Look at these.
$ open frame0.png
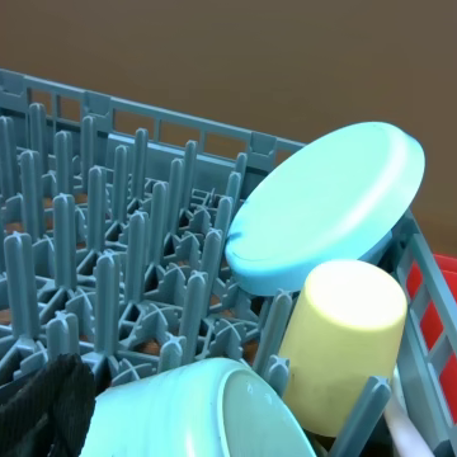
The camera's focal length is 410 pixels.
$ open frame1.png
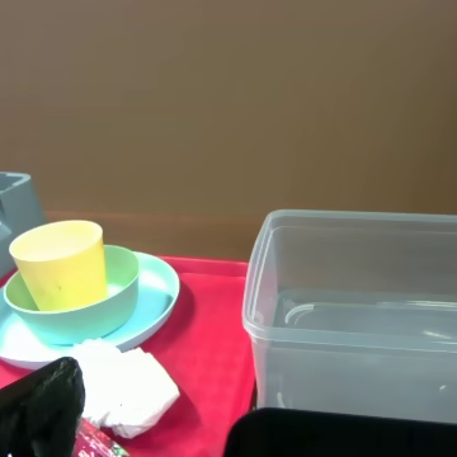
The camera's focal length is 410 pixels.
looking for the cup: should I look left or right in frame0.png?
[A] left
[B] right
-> B
